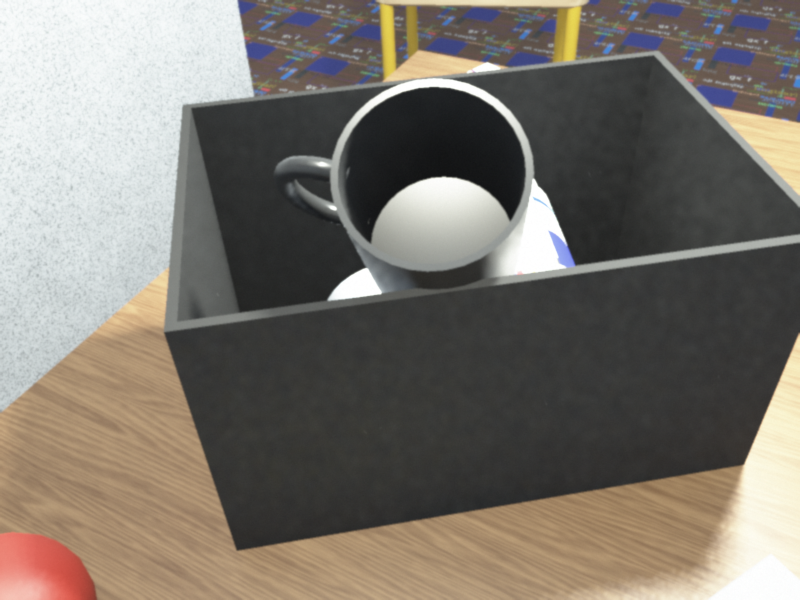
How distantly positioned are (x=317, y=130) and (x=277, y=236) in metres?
0.085

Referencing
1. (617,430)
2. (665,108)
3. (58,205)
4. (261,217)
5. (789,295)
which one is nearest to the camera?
(789,295)

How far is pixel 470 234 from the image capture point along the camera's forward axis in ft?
1.365

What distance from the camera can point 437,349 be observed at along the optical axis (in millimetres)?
359

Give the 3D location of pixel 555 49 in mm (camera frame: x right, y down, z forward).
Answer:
(398, -641, 2014)

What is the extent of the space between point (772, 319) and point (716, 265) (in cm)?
5.6

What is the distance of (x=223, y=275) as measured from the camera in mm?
513

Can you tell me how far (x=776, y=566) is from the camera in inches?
14.53

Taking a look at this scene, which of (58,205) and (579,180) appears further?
(58,205)

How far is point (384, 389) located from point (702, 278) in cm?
15.4

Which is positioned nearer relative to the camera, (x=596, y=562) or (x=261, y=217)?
(x=596, y=562)

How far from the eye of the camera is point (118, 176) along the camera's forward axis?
36.11 inches

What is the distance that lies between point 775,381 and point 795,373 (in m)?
0.119

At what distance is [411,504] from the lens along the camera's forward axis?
436mm

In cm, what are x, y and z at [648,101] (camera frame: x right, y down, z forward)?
(16.3, -13.0, 51.4)

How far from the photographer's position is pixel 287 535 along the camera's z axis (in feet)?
1.431

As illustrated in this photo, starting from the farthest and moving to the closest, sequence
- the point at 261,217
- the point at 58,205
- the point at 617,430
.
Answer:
the point at 58,205
the point at 261,217
the point at 617,430

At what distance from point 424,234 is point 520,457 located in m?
0.131

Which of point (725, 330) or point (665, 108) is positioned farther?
point (665, 108)

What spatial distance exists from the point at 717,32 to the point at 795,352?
7.309ft

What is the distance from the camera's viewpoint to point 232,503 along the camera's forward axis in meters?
0.409

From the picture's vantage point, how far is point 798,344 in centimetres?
53.9

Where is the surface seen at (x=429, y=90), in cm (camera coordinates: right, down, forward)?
(1.2, -8.7, 32.7)
